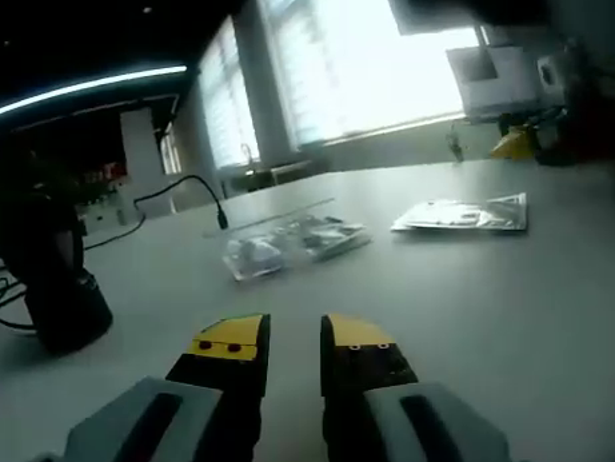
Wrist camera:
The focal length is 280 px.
> Which of the white round table located at (478, 298) and point (142, 278) is at the front, depth-wise?
Closer: the white round table located at (478, 298)
> whether point (315, 122) is farther from the viewer than the flat silvery foil sheet packet located at (463, 212)
Return a boolean.
True
> Which lies at a shorter distance from the camera: point (139, 255) or point (328, 123)?
Point (139, 255) is in front.
> What distance is point (226, 95) from the camera at? No need to be exact.
Depth: 305 cm.
> What is the distance between the camera and point (278, 351)? No need to be exact.
Around 18 cm.
> What depth would a depth sensor at the camera report for point (307, 47)? No need to be exact.
About 175 cm from the camera.
> Q: distance between the flat silvery foil sheet packet located at (463, 212) and the white round table located at (478, 298)? No need to be exact.
Best guess: 17 cm.
